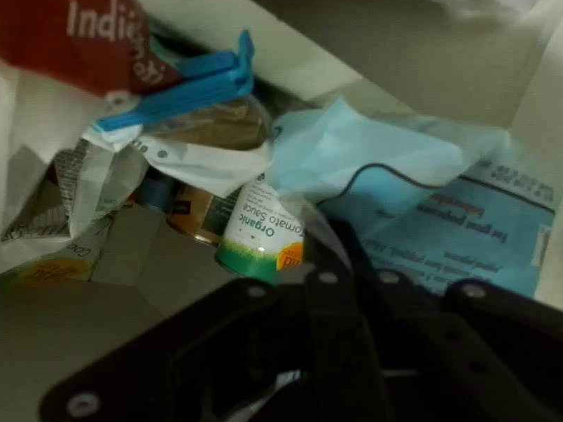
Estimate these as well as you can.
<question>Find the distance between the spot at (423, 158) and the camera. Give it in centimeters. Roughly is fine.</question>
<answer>~15 cm.</answer>
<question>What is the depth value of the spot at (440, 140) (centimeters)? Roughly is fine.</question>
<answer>~15 cm.</answer>
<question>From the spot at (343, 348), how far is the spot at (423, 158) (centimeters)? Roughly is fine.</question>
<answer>~8 cm.</answer>
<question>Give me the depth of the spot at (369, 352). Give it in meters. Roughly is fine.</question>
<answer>~0.09 m.</answer>
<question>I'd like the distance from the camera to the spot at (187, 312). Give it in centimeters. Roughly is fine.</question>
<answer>~11 cm.</answer>
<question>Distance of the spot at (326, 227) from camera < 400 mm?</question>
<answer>Yes.</answer>
